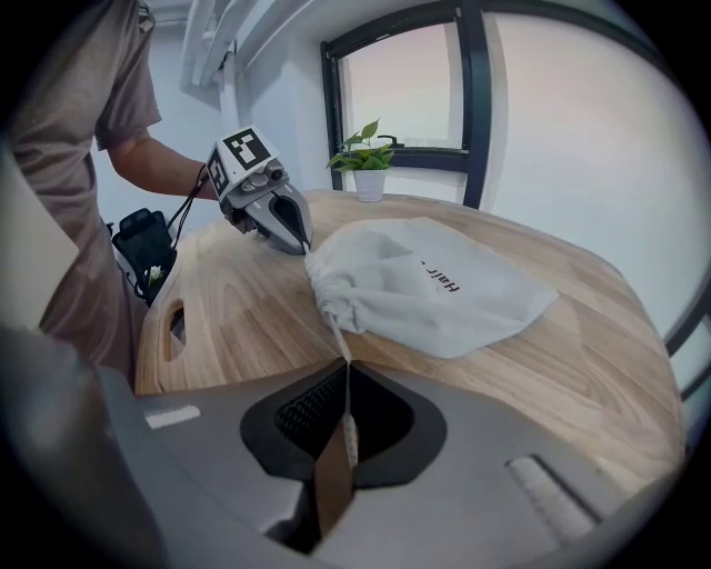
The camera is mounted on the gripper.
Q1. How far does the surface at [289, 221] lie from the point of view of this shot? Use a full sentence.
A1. From where the picture was taken, the surface at [289, 221] is about 26.2 cm away.

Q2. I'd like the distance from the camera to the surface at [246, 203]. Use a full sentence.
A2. The estimated depth of the surface at [246, 203] from the camera is 19.3 cm.

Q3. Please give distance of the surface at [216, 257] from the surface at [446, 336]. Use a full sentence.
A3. A string stretched from the surface at [216, 257] to the surface at [446, 336] would measure 39.6 cm.

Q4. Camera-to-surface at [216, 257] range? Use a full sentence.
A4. From where the picture was taken, the surface at [216, 257] is about 28.1 cm away.

